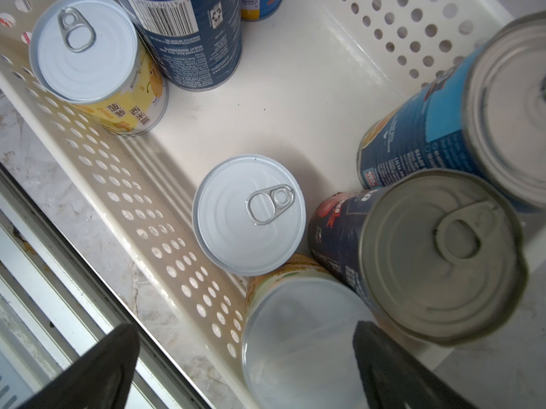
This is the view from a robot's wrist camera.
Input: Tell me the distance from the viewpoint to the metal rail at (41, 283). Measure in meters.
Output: Close to 0.192 m.
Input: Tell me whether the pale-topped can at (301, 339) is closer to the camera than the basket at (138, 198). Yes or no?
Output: yes
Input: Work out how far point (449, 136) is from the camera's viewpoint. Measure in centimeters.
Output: 12.3 cm.
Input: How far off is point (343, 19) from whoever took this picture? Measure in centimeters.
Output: I'd say 22.0 cm.
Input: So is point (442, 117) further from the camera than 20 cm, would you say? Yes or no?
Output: no
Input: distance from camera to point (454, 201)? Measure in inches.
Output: 4.6 in, roughly.
